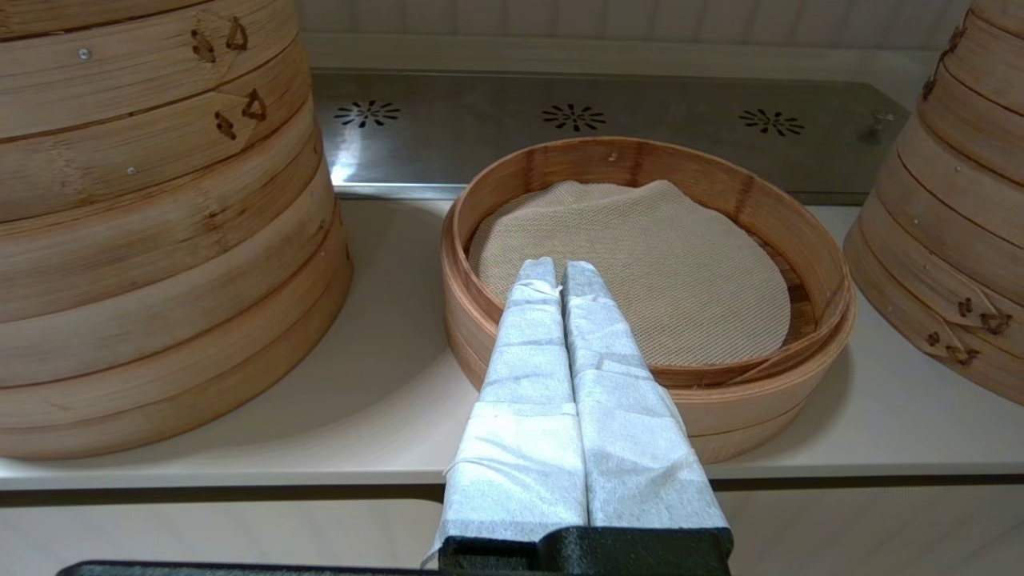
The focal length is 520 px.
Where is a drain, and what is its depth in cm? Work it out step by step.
Location: (364, 113)
Opposite edges: (333, 117), (400, 111)
Size in pixels = √((400 − 333)² + (117 − 111)²) = 67 px
Physical size ≈ 7.7 cm
Depth = focal length × physical size / size in pixels = 520 × 7.7 / 67 = 59.8 cm
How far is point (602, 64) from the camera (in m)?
0.710
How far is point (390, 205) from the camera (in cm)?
48.2
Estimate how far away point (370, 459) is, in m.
0.312
